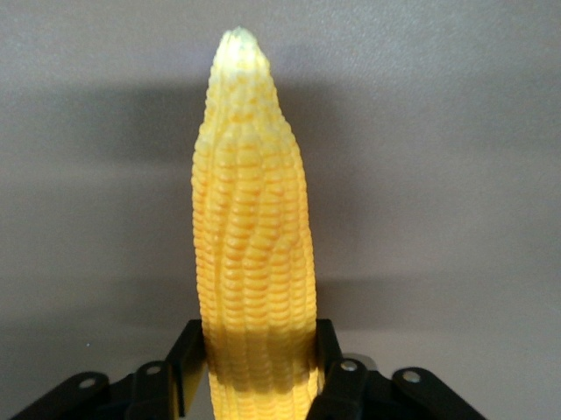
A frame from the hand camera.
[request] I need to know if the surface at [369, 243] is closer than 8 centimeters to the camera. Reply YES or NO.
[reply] NO
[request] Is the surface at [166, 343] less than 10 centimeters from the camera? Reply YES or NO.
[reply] NO
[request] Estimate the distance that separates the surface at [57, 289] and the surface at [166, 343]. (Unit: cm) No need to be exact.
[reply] 6 centimeters
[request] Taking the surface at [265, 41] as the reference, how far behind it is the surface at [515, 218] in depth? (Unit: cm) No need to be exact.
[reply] 2 centimeters
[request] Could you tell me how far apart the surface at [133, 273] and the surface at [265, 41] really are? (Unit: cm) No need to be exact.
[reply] 12 centimeters
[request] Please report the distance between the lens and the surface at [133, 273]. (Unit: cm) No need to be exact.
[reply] 17 centimeters
